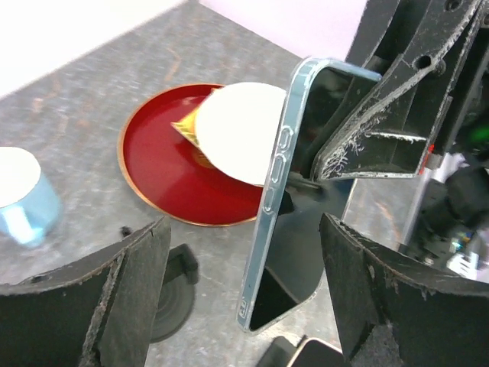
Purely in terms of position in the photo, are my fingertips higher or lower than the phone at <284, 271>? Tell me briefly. The fingertips are higher in the photo.
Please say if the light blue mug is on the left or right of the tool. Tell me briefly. Easy: left.
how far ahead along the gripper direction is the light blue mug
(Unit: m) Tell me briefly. 0.116 metres in the pointing direction.
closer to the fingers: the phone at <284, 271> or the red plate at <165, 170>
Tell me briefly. The phone is the closer one.
